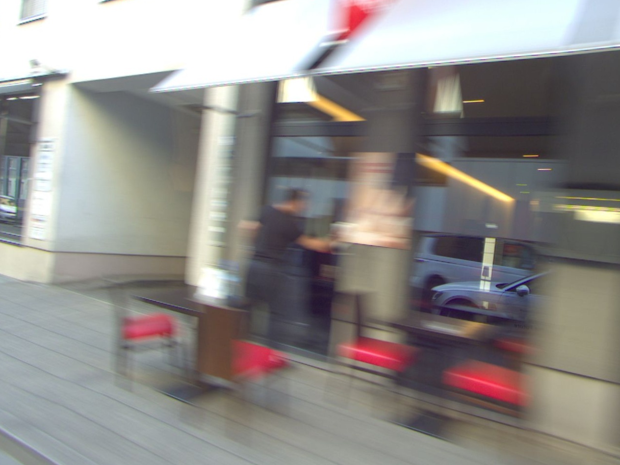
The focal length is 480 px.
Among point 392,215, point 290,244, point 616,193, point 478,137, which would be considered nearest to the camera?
point 616,193

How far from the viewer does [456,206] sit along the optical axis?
11.5 meters

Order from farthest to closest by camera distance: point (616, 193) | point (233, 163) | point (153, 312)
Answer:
1. point (153, 312)
2. point (233, 163)
3. point (616, 193)

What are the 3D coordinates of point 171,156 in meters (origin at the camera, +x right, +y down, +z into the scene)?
(-2.53, -1.35, 9.37)

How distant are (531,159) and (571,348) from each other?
586 centimetres

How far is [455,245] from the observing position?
38.4 ft

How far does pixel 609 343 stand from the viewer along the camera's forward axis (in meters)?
3.20

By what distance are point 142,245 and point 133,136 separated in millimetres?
1846

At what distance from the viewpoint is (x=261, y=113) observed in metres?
5.37

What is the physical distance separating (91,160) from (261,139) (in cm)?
412

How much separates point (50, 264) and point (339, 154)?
473 centimetres

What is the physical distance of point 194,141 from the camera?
384 inches

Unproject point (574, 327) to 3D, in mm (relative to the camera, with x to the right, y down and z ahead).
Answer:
(1932, 667, 3339)

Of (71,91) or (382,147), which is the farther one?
(71,91)

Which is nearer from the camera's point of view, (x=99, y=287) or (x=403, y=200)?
(x=403, y=200)

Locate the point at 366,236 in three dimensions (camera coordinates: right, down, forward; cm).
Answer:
(53, 4, 448)

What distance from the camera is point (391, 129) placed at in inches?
173

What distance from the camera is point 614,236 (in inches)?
126

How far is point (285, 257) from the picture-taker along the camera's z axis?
4.67 metres

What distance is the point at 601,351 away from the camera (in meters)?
3.22

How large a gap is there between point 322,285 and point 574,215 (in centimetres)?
271

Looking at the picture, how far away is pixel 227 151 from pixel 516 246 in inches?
413

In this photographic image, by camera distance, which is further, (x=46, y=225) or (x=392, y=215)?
(x=46, y=225)
